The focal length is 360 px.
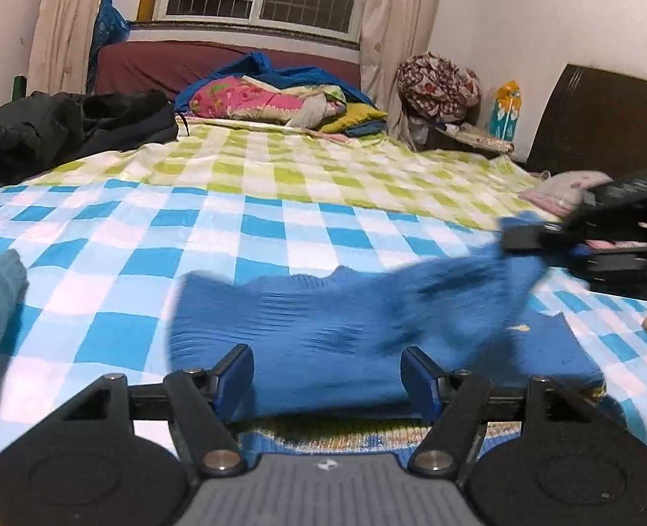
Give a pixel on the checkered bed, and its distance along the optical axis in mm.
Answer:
(237,233), 411 mm

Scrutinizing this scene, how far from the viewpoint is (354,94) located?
1.790 meters

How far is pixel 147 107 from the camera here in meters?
0.720

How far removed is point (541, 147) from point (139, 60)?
6.995 feet

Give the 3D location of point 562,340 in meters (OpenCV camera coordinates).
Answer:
(0.238, 0.077, 0.298)

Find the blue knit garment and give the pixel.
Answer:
[338,325]

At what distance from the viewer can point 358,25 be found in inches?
76.70

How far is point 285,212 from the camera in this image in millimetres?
498

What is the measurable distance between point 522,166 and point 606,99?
54.2 cm

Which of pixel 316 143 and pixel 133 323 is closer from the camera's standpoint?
pixel 133 323

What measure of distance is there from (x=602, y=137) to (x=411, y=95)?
1.090 m

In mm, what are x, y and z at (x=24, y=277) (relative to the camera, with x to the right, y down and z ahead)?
(-260, 11, 234)

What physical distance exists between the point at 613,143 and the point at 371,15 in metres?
1.480

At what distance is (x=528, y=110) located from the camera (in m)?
1.542

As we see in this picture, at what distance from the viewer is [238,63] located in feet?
5.323

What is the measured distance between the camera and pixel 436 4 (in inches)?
73.23

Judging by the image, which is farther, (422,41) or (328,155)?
(422,41)

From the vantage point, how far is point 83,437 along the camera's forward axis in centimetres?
5.6

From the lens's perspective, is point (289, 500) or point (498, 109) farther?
point (498, 109)
